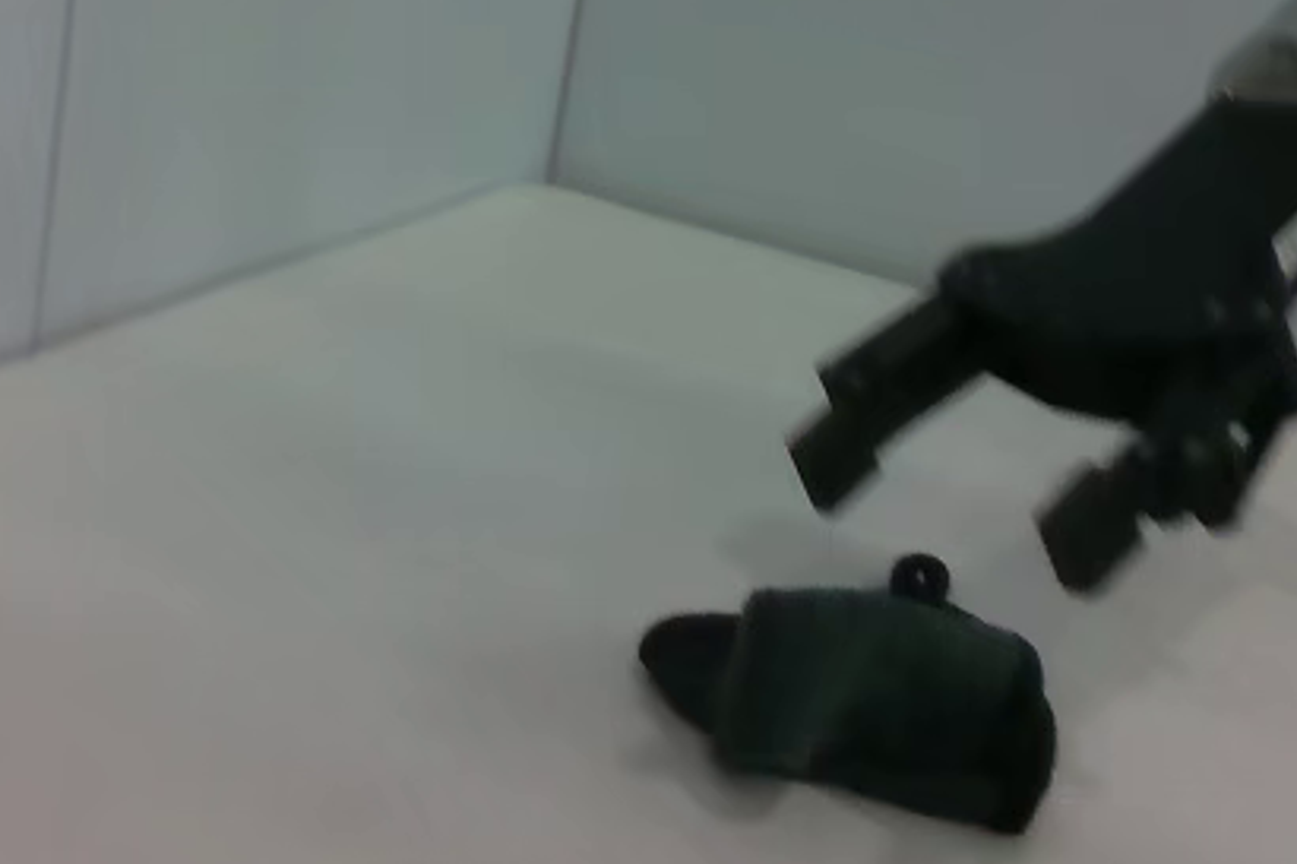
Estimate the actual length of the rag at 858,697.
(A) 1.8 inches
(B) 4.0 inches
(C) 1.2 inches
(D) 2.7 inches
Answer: (B) 4.0 inches
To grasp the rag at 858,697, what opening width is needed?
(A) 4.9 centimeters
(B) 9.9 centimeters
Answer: (A) 4.9 centimeters
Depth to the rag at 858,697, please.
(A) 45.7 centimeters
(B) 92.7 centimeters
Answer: (A) 45.7 centimeters
